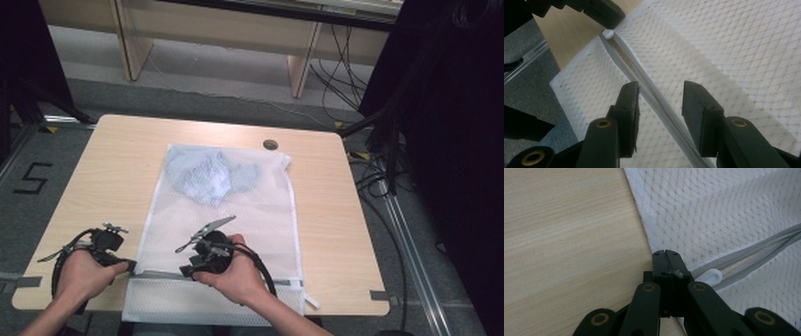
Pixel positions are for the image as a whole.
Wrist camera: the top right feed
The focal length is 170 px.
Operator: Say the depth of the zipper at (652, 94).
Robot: About 0.169m.
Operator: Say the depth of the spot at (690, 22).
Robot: About 0.183m.
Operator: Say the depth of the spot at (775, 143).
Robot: About 0.132m.
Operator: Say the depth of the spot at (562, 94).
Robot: About 0.191m.
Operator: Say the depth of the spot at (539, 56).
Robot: About 1.049m.
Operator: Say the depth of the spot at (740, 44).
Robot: About 0.163m.
